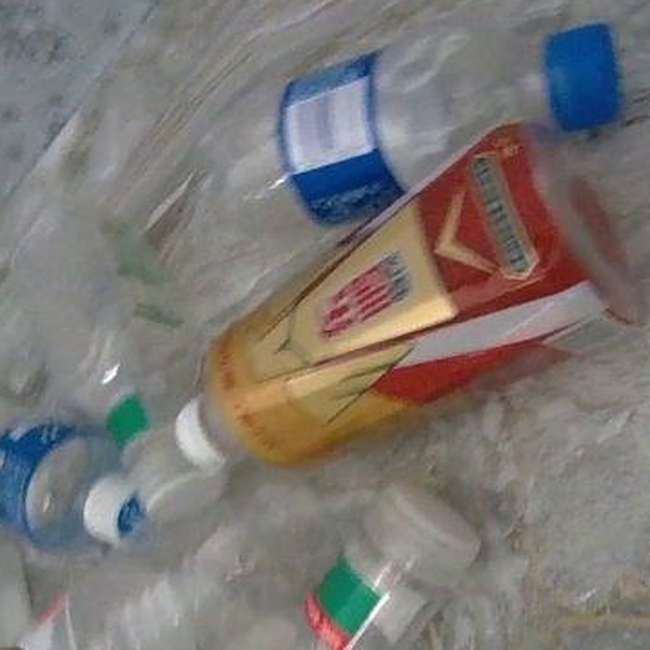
### If arms enter from the left and right edges of the photo and the nearer arm always does the grasp, should the left arm take the plain blue cap near (583, 75)?
No

### For someone looking through this camera's viewfinder, is the plain blue cap near (583, 75) on their right or left?
Right

